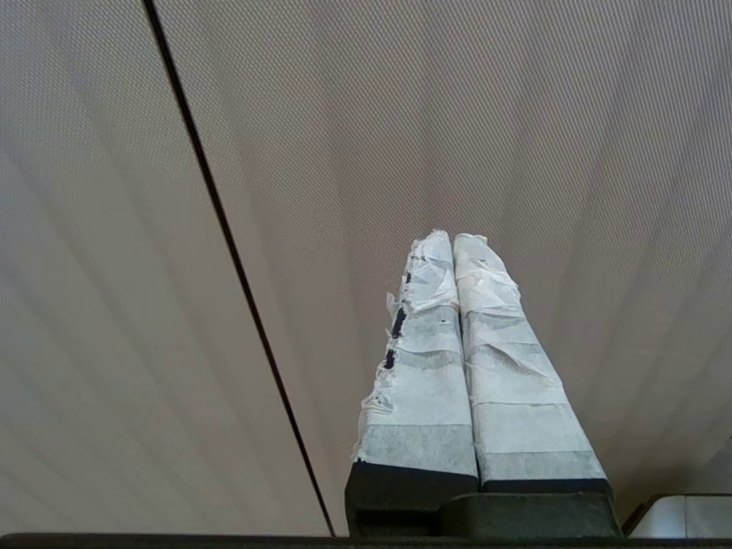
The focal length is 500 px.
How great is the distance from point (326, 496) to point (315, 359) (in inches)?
9.04

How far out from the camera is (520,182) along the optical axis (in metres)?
0.26

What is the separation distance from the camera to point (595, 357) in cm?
36.5

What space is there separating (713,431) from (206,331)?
0.47 m

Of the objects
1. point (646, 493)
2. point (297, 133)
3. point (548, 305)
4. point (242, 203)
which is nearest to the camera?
point (297, 133)

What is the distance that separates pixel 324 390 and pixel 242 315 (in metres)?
0.10

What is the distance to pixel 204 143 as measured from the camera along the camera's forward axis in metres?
0.25

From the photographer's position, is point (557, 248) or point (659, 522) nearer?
point (557, 248)

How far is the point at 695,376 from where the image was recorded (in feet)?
1.26

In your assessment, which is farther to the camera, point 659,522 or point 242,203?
point 659,522

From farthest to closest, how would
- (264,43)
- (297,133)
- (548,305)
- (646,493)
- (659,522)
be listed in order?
(646,493) > (659,522) > (548,305) > (297,133) > (264,43)

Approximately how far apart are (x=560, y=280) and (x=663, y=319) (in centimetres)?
9.5

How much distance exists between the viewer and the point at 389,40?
21.6cm

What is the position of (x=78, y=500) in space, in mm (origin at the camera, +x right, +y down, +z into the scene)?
(-279, 222, 508)

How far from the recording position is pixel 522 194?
10.51 inches

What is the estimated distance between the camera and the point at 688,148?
247 millimetres

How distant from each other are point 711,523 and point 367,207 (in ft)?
1.51

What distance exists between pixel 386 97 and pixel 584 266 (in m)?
0.16

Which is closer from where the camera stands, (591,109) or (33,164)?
(591,109)

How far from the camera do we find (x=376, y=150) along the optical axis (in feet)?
0.82

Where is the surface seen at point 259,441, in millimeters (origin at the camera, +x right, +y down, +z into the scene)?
(-91, 145, 440)

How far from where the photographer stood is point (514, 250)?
0.29 meters

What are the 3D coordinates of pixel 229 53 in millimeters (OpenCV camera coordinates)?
(-59, -96, 222)
